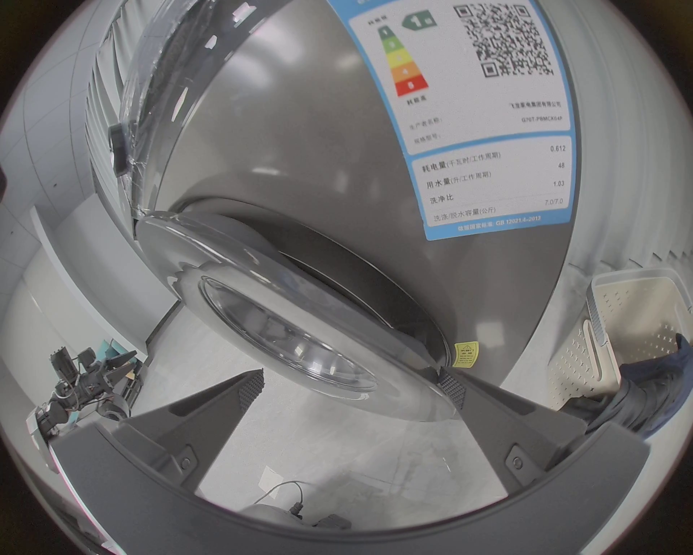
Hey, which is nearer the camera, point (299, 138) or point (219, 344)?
Of point (299, 138) and point (219, 344), the one in front from the camera's view is point (299, 138).
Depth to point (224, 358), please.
The estimated depth of point (224, 358) from the camera is 108.2 centimeters.
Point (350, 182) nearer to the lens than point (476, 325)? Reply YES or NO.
YES.
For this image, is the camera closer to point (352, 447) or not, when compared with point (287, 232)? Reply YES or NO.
NO.
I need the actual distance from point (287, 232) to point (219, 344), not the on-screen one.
As the crow flies, point (287, 232) to point (219, 344) is 155.3 centimeters.
